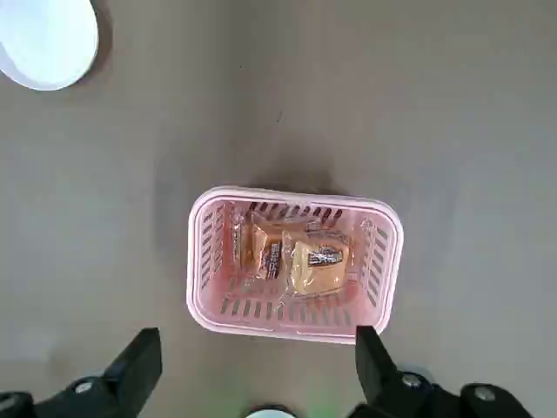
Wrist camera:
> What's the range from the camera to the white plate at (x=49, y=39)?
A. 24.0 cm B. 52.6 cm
B.
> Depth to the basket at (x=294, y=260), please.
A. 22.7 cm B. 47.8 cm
B.
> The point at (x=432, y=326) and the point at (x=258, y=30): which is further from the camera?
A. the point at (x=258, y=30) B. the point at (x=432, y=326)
B.
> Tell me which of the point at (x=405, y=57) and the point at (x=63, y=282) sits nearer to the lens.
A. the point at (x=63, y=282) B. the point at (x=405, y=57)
B.
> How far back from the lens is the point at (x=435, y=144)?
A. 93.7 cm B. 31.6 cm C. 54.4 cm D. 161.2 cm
C.
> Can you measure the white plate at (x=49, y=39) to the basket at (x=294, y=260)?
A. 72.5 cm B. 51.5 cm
B.
